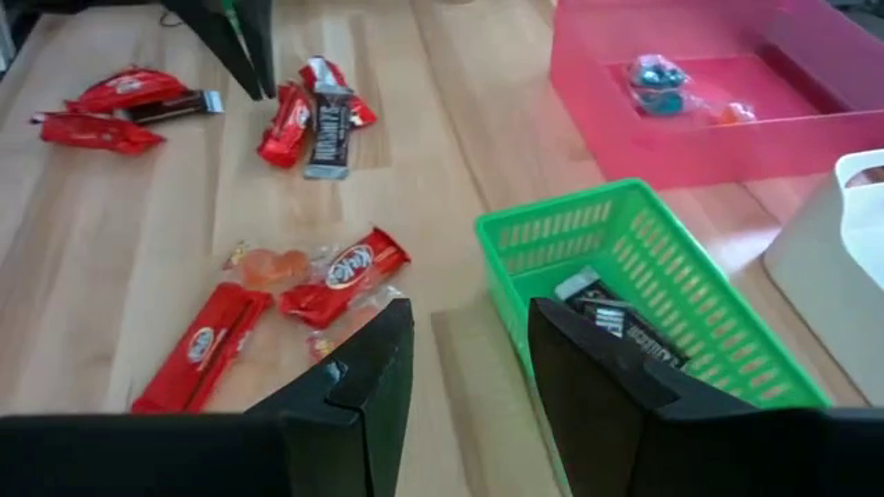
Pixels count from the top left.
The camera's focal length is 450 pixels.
Operator: To move the red candy at (373, 260) onto the spot where the white bin at (823, 256) is, which way and how far in camera left/right, up/down and forward/back? Answer in cm. Roughly is fine.
Robot: Right: 26 centimeters, up: 0 centimeters, back: 2 centimeters
Operator: Is the green basket at (609, 228) placed to the right of the hand?
Robot: Yes
Operator: Along the gripper's pointing axis, does a displacement of 10 centimeters bring the fingertips beyond the plane level with the green basket at (609, 228)?
Robot: No
